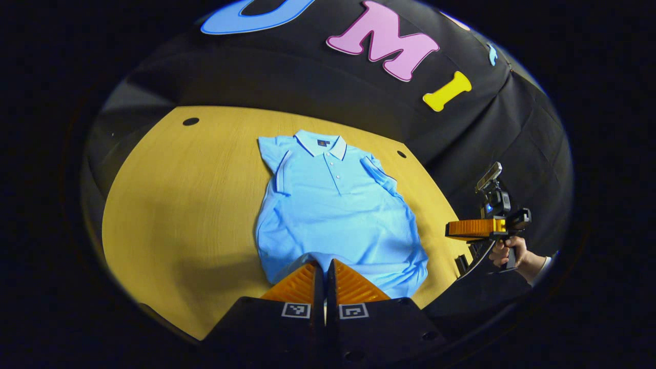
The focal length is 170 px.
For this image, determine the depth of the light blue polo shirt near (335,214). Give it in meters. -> The light blue polo shirt near (335,214) sits about 0.317 m away.
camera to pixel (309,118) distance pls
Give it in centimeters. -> Approximately 56.5 cm.
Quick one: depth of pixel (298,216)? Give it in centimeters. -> 28.3 cm or so.
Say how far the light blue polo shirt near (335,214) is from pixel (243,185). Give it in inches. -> Just about 7.5 in.
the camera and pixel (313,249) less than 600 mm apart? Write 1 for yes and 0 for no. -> 1
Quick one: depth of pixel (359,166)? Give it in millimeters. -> 471 mm, roughly.
